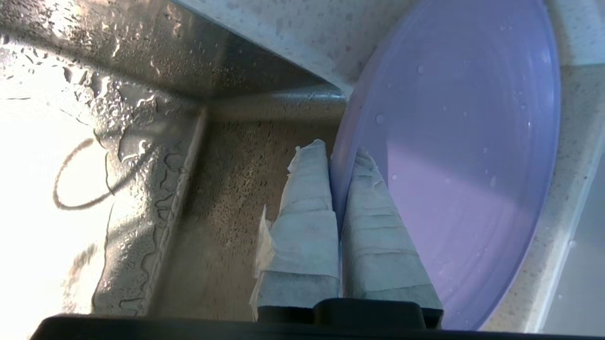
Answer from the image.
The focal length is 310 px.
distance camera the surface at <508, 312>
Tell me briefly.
Around 0.223 metres.
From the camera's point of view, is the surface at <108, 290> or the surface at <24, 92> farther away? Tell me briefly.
The surface at <108, 290> is the more distant one.
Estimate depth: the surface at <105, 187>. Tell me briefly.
0.289 metres, roughly.
